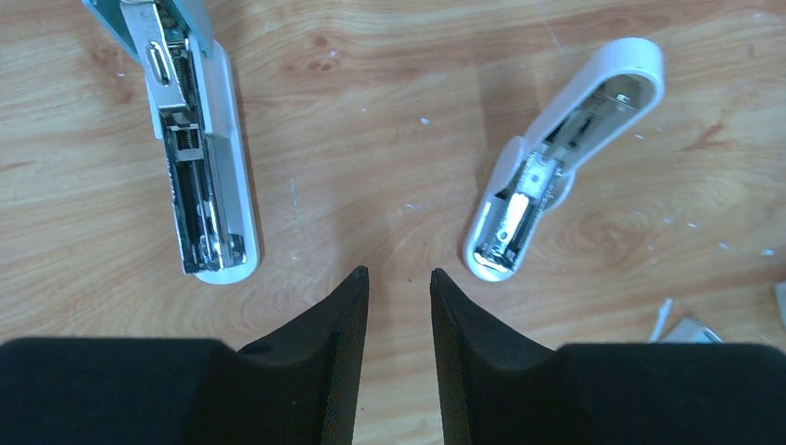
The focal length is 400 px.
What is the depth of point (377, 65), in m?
0.18
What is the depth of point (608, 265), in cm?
20.2
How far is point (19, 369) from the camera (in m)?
0.03
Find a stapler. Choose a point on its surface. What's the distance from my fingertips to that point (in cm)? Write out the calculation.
Where the fingertips would meet: pixel (398, 276), depth ≈ 14.9 cm
Stapler: pixel (613, 93), depth ≈ 13.1 cm
Ahead = object depth − fingertip depth = 13.1 − 14.9 = -1.8 cm
Right of the fingertips ≈ 7.1 cm
Down from the fingertips ≈ -6.3 cm
Total distance = √(ahead² + right² + down²) = √((-1.8)² + 7.1² + (-6.3)²) = 9.7 cm
